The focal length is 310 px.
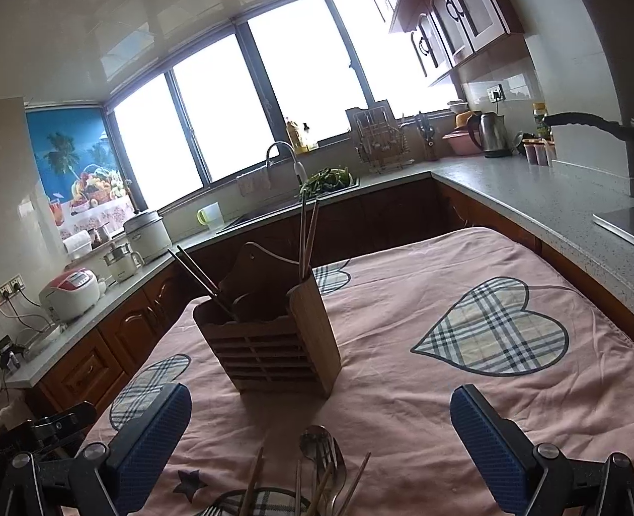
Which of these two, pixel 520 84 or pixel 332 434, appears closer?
pixel 332 434

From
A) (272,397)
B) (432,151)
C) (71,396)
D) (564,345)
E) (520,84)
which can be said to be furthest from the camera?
(432,151)

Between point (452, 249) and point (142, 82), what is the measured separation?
263.6 centimetres

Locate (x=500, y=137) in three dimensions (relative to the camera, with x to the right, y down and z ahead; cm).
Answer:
(86.4, -60.2, 121.3)

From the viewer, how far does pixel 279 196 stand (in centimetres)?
201.2

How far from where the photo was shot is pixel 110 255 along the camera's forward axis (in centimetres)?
147.5

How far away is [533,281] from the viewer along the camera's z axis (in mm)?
378

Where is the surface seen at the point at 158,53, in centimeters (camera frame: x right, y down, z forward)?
(-121.8, -163.9, 179.8)

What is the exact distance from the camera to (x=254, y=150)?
2.171 metres

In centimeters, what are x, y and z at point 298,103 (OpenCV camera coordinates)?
(-13.3, -110.5, 200.9)

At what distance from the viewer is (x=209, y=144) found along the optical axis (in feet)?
7.171

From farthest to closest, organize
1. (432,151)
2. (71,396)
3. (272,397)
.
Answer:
1. (432,151)
2. (71,396)
3. (272,397)

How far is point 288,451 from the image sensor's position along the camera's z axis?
275mm

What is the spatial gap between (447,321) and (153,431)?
394 mm

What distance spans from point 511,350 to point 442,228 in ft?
3.950

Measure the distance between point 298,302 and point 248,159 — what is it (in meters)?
2.094

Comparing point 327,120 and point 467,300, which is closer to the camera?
point 467,300

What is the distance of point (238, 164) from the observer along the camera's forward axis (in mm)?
2219

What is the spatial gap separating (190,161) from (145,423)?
2.502m

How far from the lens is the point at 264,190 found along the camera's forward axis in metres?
2.015

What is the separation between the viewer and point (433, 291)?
47.5 centimetres

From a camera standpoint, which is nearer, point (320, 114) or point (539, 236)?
point (539, 236)

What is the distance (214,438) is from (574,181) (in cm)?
97.9
